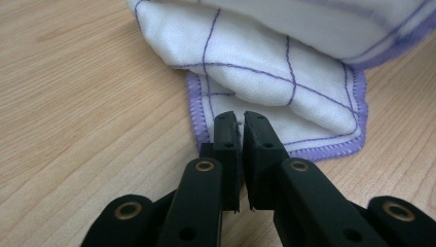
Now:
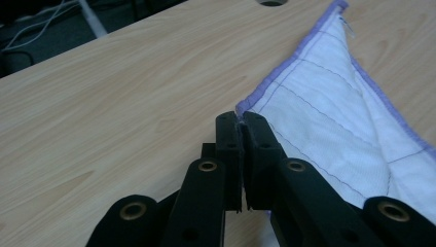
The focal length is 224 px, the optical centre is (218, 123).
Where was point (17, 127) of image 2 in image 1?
out of view
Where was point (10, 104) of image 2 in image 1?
out of view
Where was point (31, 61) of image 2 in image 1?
out of view
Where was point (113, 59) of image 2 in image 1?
out of view
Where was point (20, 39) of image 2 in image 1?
out of view
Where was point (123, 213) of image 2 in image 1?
on the gripper
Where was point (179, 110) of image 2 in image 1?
out of view
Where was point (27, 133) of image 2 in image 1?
out of view
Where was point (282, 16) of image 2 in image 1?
out of view
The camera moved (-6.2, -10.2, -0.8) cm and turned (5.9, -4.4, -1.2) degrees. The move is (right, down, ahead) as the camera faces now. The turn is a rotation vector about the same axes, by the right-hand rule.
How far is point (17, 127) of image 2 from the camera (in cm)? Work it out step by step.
Same point in image 1: out of view, so can't triangulate
Depth by eye ≈ 22.9 cm
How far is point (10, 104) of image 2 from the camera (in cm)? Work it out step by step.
Same point in image 1: out of view, so can't triangulate
Depth by eye ≈ 24.9 cm
